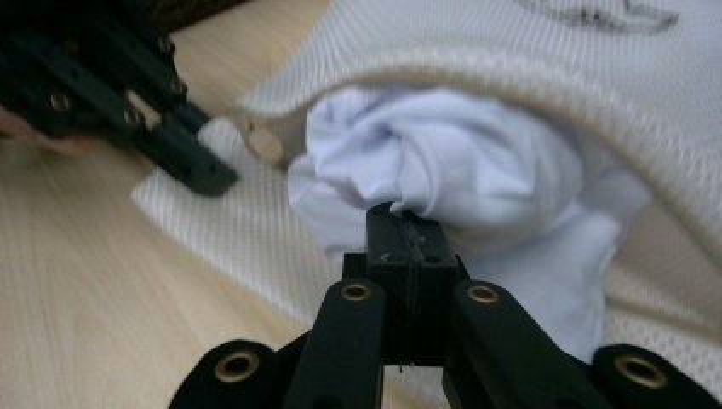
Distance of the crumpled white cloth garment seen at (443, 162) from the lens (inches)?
around 3.6 inches

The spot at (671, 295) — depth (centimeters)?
around 15.9 centimeters

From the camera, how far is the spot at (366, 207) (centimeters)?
around 10.8 centimeters

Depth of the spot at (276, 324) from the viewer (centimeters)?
around 16.5 centimeters

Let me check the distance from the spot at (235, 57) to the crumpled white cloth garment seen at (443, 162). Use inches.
around 9.7 inches

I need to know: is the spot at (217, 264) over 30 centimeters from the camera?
no

